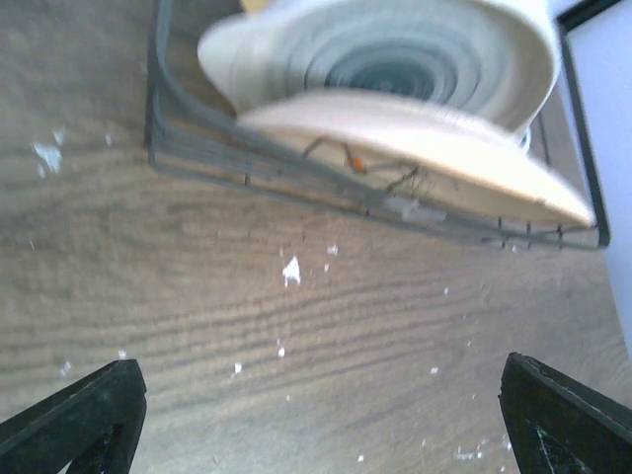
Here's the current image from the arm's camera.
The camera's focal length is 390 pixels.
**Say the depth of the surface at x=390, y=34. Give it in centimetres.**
19.7

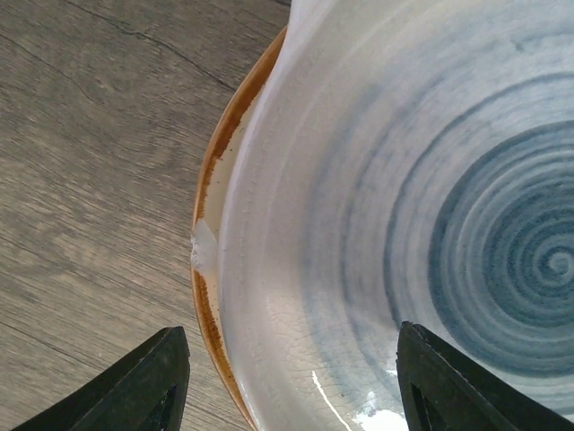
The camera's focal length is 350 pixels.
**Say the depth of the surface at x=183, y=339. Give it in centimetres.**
9.2

